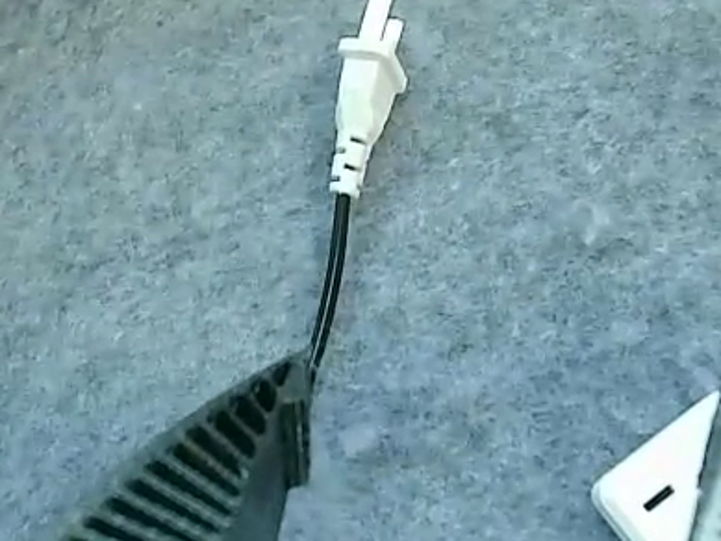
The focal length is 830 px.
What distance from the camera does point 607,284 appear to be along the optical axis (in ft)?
0.63

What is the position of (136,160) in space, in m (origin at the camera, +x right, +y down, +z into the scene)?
(-0.063, -0.031, 0.235)

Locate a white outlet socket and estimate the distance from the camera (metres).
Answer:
(662, 501), 0.167 metres

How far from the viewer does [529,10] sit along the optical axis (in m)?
0.22

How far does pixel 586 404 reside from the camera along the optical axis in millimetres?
184

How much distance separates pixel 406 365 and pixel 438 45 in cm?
8.9

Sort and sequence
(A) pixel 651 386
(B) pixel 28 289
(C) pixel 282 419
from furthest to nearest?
(B) pixel 28 289, (A) pixel 651 386, (C) pixel 282 419

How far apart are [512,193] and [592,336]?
0.04 m

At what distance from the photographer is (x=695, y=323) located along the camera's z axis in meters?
0.18

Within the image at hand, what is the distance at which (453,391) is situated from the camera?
192 mm

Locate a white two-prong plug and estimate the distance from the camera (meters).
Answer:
(367,82), 0.215 meters

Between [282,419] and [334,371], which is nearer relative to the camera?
[282,419]

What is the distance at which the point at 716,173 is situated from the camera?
0.19m

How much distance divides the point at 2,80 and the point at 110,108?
41mm

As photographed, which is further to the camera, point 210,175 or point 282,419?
point 210,175

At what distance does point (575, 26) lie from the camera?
0.22 m

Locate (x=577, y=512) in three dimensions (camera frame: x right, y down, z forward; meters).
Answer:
(0.045, 0.050, 0.177)

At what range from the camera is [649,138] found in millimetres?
201

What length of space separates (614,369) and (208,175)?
0.12 meters
